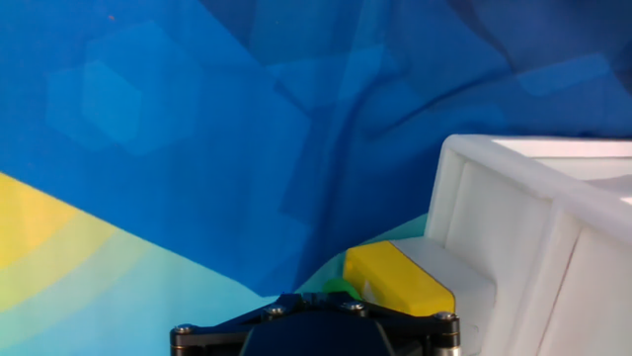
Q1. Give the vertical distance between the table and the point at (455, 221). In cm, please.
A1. 2.1

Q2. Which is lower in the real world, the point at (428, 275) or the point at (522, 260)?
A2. point at (428, 275)

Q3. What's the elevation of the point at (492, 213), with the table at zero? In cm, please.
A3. 5.2

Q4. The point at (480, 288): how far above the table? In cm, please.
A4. 6.8

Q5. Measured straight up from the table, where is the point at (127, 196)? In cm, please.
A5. 0.0

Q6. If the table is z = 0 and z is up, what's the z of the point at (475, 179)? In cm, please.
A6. 3.1

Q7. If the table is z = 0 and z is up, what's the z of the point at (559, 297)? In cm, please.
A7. 10.7

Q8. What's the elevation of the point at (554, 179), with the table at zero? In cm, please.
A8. 8.1

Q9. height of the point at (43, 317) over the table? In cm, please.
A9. 0.0

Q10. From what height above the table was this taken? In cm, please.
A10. 24.8

